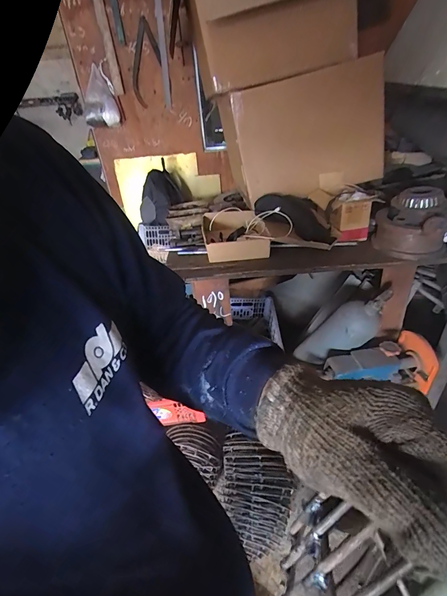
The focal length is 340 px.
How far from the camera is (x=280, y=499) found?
109.3 centimetres

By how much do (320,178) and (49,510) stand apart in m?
1.428

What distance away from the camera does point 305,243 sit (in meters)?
1.095

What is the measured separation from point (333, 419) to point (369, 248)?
1.063 metres

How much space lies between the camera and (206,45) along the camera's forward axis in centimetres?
103.5

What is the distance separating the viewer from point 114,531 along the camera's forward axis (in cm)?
20.5

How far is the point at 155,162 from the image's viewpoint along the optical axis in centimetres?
182.3

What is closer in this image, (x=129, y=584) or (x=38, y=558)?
(x=38, y=558)

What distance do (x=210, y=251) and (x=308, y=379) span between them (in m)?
0.903

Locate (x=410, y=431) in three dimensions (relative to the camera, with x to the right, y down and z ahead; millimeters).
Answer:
(95, 68, 171)

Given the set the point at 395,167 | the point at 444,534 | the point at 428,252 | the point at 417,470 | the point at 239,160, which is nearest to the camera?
the point at 444,534

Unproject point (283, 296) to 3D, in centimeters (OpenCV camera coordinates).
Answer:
(32.9, -0.8, 183.8)

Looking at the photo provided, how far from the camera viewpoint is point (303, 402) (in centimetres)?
21.2

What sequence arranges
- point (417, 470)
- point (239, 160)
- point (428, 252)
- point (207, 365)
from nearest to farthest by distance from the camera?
point (417, 470) < point (207, 365) < point (428, 252) < point (239, 160)

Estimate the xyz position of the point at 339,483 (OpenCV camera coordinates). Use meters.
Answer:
(0.060, 0.095, 0.173)

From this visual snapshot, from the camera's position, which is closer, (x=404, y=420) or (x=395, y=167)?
(x=404, y=420)

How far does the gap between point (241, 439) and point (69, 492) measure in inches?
46.11

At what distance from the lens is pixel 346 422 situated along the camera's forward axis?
0.184m

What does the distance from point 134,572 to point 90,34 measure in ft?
6.235

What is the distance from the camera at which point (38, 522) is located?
0.162 metres

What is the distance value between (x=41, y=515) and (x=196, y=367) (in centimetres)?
16.5

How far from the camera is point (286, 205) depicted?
1159mm

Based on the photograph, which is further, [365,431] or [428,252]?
[428,252]
